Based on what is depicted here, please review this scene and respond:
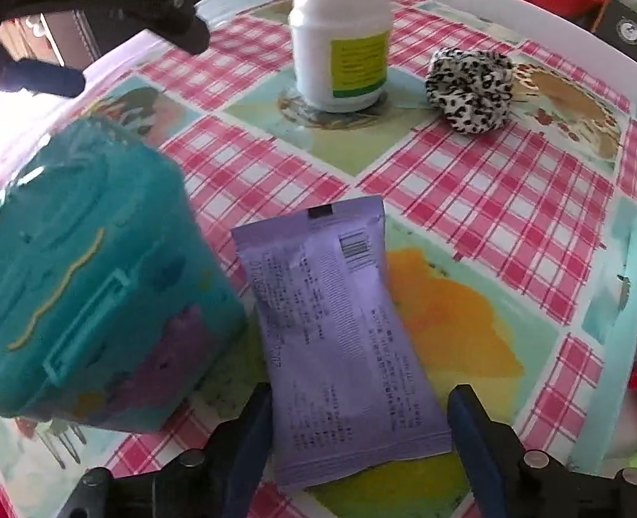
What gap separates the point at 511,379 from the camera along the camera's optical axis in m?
0.12

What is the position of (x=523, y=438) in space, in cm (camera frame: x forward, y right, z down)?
(10.5, 7.7, 6.7)

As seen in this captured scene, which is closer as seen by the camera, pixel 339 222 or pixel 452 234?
pixel 339 222

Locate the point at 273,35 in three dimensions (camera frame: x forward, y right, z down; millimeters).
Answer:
(269, -46, -200)

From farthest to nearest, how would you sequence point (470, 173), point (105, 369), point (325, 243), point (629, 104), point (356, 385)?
point (629, 104), point (470, 173), point (325, 243), point (356, 385), point (105, 369)

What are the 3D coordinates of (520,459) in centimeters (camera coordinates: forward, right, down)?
(6.0, 4.4, 4.4)

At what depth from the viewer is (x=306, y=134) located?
7.77 inches

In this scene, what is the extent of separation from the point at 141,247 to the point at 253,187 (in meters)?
0.11

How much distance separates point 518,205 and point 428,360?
98 millimetres

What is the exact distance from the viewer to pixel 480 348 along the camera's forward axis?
125 mm

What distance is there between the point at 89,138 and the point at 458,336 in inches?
5.76

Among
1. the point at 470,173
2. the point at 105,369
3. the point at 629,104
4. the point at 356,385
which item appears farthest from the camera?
the point at 629,104

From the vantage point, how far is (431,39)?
0.26m

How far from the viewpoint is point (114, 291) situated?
0.210ft

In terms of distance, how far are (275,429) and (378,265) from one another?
0.07 m

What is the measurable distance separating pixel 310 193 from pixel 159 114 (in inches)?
5.61

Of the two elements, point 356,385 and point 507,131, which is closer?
point 356,385

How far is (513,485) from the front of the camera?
2.10 inches

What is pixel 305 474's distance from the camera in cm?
9.4

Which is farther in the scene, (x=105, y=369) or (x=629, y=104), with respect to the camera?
(x=629, y=104)

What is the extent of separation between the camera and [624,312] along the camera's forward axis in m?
0.11

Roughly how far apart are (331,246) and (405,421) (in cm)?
6.6

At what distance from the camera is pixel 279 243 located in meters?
0.13
